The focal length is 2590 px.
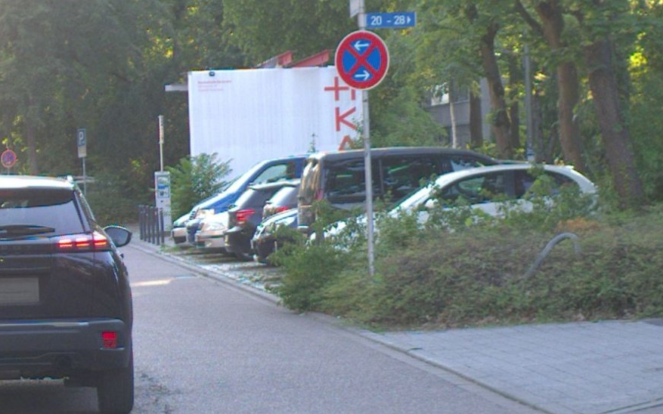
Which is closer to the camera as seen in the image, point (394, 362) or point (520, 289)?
point (394, 362)

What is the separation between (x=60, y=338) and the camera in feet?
50.4

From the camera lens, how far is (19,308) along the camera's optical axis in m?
15.4

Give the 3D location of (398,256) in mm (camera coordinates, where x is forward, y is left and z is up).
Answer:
(26560, -677, -504)

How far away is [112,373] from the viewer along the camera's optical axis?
15.5 metres

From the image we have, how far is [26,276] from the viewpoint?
15.4 meters

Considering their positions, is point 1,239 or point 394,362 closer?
point 1,239

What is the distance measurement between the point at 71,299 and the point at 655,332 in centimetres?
717

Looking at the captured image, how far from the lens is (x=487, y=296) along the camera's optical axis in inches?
959

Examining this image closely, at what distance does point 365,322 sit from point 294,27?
4638cm

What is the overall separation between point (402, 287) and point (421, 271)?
27cm

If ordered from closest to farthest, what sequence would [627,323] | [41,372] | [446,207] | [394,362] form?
[41,372], [394,362], [627,323], [446,207]

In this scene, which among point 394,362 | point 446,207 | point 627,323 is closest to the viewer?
point 394,362

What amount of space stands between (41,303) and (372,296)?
11.8m

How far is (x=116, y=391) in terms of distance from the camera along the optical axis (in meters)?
16.1

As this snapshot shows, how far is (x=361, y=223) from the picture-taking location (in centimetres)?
2882

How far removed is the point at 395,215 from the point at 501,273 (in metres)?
4.32

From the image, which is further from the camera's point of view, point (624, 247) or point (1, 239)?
point (624, 247)

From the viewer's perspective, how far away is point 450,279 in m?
24.9

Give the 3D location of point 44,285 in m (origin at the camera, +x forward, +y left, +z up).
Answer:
(15.45, 1.71, -0.47)

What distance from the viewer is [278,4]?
70.2 m

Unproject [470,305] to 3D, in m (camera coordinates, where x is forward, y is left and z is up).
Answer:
(24.49, -1.31, -0.93)

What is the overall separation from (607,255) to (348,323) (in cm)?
363
